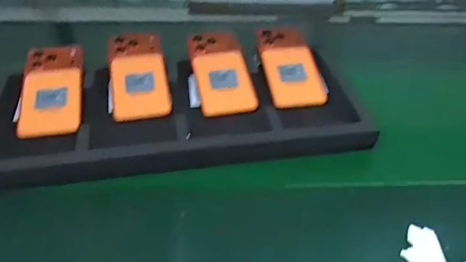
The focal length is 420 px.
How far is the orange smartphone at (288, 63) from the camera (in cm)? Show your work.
Edge pixels: (279, 28), (303, 107)
Physical span across the view ≈ 11.9 cm
Apparent span = √((303 − 279)² + (107 − 28)²) = 83 px
Depth = focal length × physical span / apparent span = 420 × 11.9 / 83 = 60.2 cm
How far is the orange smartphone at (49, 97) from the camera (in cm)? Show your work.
Edge pixels: (49, 47), (49, 136)
Physical span across the view ≈ 11.7 cm
Apparent span = 136 − 47 = 89 px
Depth = focal length × physical span / apparent span = 420 × 11.7 / 89 = 55.2 cm
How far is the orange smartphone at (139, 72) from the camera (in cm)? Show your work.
Edge pixels: (138, 33), (138, 120)
Physical span across the view ≈ 11.8 cm
Apparent span = 120 − 33 = 87 px
Depth = focal length × physical span / apparent span = 420 × 11.8 / 87 = 57.0 cm
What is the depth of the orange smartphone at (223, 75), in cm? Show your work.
Edge pixels: (212, 32), (231, 114)
Physical span across the view ≈ 11.8 cm
Apparent span = √((231 − 212)² + (114 − 32)²) = 84 px
Depth = focal length × physical span / apparent span = 420 × 11.8 / 84 = 59.0 cm
